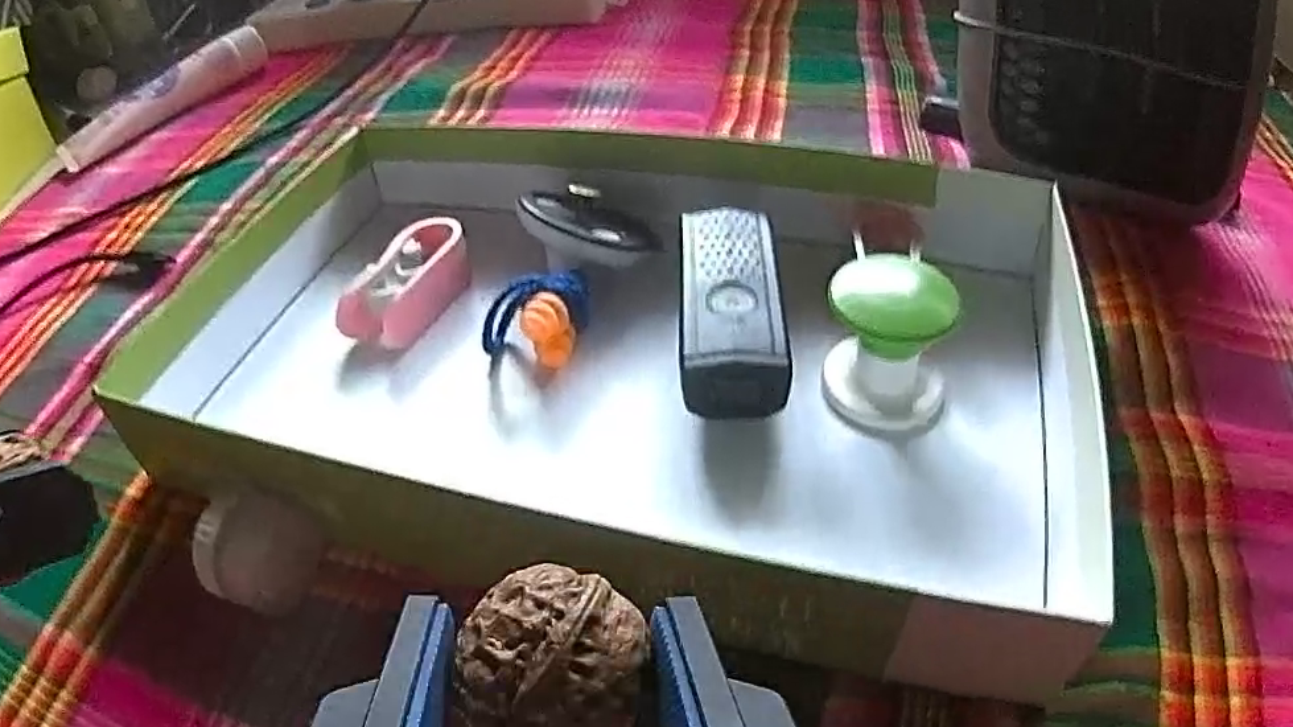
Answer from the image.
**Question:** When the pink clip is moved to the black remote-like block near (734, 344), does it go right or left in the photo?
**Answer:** right

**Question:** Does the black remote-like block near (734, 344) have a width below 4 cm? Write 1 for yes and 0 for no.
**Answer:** 1

